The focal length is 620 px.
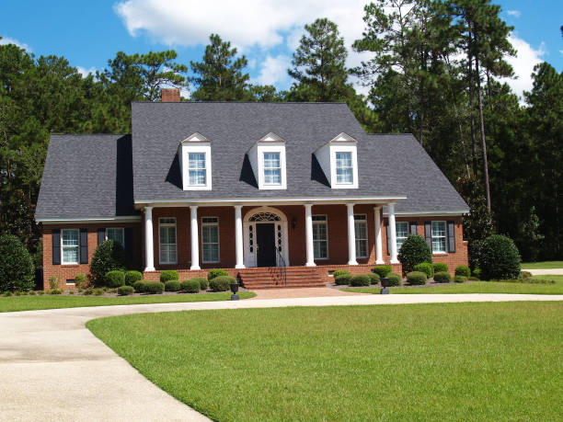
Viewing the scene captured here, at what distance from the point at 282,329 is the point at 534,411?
7063 millimetres

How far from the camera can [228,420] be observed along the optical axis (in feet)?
21.1

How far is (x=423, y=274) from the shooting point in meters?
26.8

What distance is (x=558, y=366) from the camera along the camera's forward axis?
28.8 ft

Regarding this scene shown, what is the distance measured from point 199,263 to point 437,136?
96.7 ft

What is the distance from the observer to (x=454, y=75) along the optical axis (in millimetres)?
52031

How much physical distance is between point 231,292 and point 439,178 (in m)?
15.9

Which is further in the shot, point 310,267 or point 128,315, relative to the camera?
point 310,267

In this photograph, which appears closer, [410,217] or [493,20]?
[410,217]

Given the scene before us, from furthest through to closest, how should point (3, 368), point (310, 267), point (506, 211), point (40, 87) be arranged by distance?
point (506, 211), point (40, 87), point (310, 267), point (3, 368)

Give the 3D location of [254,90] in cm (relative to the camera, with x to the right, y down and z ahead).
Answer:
(-244, -1084, 5612)

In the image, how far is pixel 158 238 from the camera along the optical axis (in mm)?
29797

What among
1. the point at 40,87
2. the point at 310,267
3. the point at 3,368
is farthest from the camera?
the point at 40,87

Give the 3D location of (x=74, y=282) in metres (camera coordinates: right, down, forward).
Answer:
(-9.63, 3.35, 29.09)

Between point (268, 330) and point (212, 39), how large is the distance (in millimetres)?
46915

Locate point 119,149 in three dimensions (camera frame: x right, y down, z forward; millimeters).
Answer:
(-8781, -3333, 33750)

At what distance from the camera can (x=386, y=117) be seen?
2250 inches

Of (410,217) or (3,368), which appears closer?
(3,368)

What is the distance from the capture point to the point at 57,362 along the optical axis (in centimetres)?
970

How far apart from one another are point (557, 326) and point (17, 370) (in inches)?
399

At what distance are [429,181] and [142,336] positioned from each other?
83.2ft

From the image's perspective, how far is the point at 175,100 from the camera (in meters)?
36.7

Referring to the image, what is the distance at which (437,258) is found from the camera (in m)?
33.0
